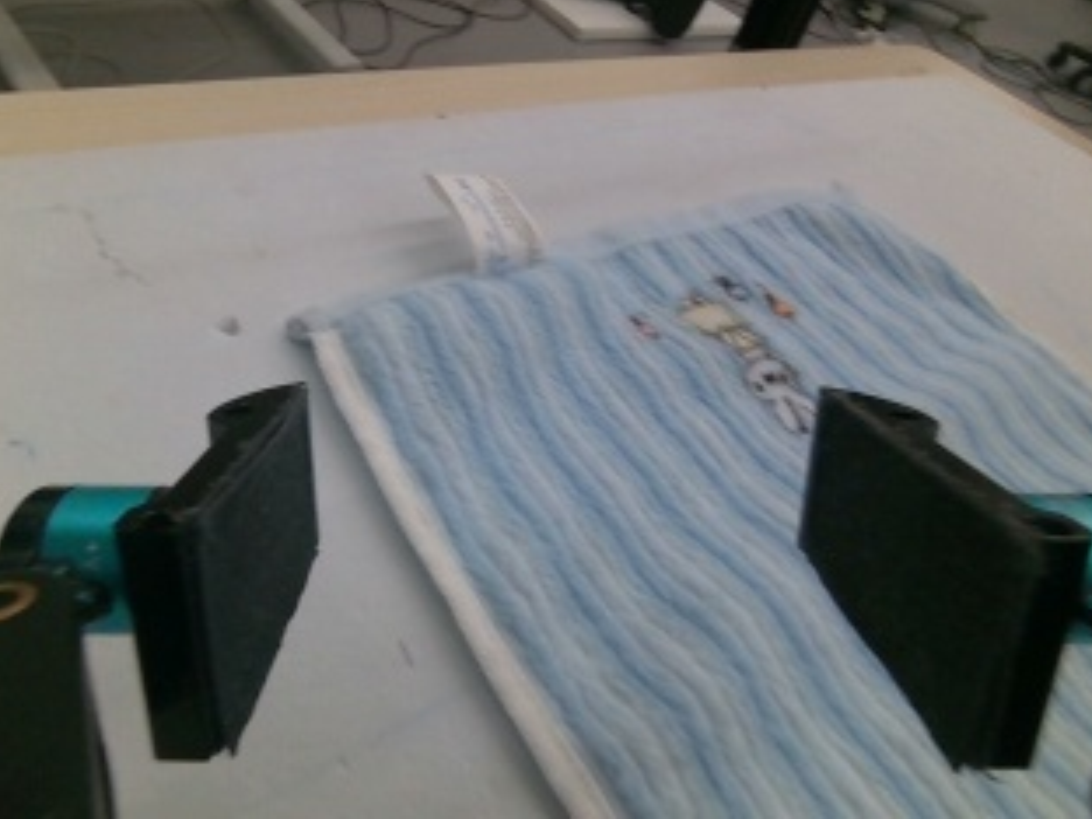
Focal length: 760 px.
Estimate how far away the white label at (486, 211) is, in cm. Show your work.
Actual size ~ 3.4 cm
Endpoints: (466, 175), (516, 263)
Apparent size = sqrt((516 - 466)**2 + (263 - 175)**2) = 101 px
Distance = focal length * actual size / apparent size = 760 * 3.4 / 101 = 25.6 cm
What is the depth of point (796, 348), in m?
0.253
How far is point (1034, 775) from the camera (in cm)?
16.5
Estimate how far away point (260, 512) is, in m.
0.082
